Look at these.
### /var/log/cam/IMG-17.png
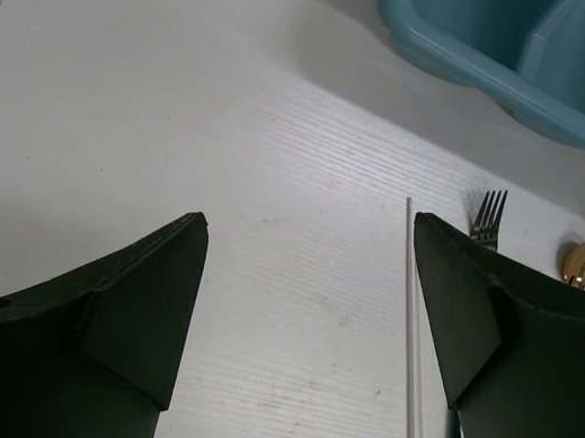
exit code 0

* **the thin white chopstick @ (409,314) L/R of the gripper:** right
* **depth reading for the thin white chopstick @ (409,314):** 35 centimeters
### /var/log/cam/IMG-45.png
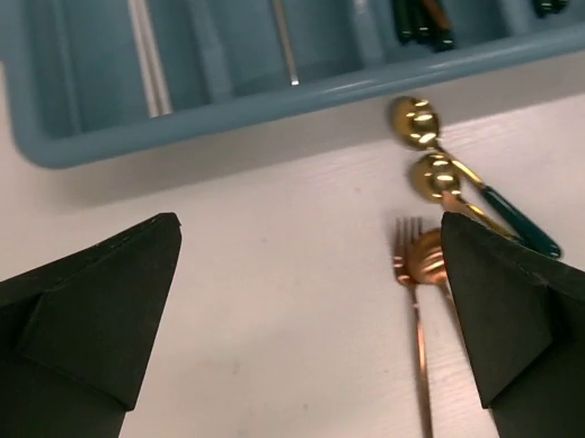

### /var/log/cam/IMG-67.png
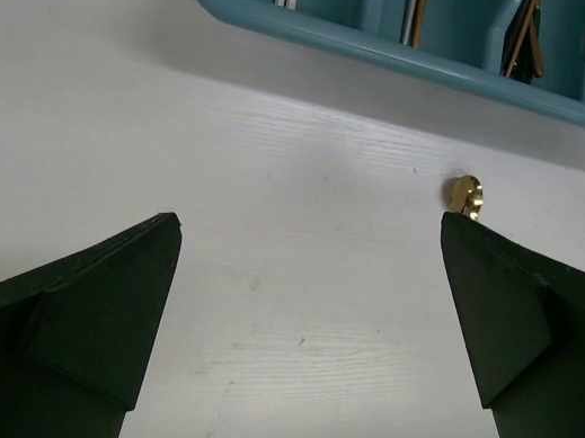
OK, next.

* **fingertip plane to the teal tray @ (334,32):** 17 centimeters
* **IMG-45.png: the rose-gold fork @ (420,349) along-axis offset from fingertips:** 3 centimeters
